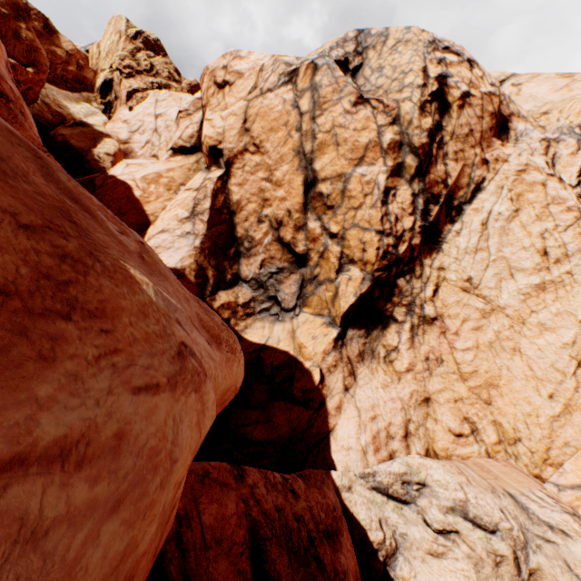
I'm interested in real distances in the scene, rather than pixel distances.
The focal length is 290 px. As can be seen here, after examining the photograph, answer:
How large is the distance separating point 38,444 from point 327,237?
625 inches

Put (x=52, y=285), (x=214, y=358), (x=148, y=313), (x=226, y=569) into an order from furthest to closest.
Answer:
(x=226, y=569), (x=214, y=358), (x=148, y=313), (x=52, y=285)

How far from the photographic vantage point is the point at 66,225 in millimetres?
2705

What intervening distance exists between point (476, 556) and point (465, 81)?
22087mm

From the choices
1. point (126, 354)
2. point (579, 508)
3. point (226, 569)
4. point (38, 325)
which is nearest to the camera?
point (38, 325)

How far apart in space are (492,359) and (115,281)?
60.6 ft

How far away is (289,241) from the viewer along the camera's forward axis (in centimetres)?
1783

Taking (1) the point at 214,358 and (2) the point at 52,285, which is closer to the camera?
(2) the point at 52,285

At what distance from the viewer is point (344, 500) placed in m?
11.2

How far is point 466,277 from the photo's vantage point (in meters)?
16.9

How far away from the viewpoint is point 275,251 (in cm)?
1828

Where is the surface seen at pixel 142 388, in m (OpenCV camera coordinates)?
(-1.27, 0.84, 2.49)

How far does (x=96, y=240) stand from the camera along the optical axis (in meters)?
3.23

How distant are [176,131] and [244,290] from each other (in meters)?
15.7

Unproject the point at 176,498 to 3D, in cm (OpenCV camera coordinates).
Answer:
(-121, 221, 308)

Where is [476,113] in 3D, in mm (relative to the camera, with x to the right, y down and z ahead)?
(10644, -10176, 16656)

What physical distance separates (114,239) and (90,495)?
347 cm

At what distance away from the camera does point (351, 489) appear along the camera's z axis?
11.6 m

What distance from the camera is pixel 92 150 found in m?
32.5

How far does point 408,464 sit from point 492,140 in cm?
1876

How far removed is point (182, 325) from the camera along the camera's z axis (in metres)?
3.91

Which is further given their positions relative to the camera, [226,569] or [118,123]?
[118,123]

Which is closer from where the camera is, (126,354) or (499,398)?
(126,354)
